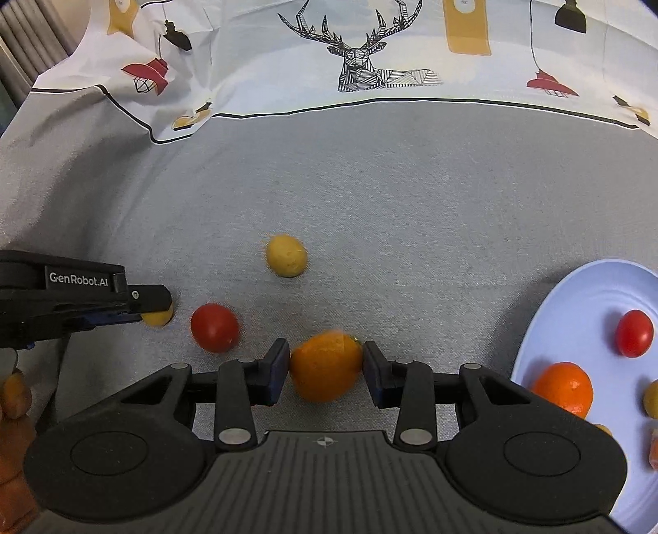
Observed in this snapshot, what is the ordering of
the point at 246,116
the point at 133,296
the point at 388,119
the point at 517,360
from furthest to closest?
the point at 246,116
the point at 388,119
the point at 133,296
the point at 517,360

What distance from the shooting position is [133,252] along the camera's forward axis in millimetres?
256

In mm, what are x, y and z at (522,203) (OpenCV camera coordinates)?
(155, -57, 202)

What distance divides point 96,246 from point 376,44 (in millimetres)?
437

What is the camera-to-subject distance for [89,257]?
266mm

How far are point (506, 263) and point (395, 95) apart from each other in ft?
0.712

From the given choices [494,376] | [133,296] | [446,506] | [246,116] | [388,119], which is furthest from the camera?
[246,116]

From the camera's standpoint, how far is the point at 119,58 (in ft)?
0.803

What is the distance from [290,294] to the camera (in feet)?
0.682

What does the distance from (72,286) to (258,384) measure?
93 mm

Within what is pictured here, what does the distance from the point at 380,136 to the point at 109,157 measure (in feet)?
0.974

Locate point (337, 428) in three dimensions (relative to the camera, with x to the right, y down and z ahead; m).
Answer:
(0.006, 0.088, 0.161)

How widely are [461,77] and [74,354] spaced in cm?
51.8

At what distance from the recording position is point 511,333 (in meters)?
0.165

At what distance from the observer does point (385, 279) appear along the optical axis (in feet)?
0.658

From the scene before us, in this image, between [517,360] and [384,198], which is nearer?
[517,360]

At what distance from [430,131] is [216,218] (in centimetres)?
21.1

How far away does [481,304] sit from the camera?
179 millimetres

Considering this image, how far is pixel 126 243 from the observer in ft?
0.868

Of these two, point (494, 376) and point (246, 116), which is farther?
point (246, 116)

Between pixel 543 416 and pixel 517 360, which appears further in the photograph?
pixel 517 360

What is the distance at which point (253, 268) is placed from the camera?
222 millimetres

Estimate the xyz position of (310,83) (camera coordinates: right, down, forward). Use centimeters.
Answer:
(-2.0, -24.2, 33.3)
